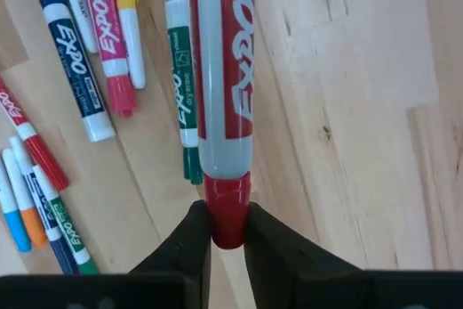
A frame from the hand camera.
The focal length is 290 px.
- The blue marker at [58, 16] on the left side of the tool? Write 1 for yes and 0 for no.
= 1
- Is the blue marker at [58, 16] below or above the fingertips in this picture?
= above
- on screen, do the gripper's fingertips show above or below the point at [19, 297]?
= above
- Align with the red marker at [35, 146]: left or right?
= left
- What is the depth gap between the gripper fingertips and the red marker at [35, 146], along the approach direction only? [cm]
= 11.4
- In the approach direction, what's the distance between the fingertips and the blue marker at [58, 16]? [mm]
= 111
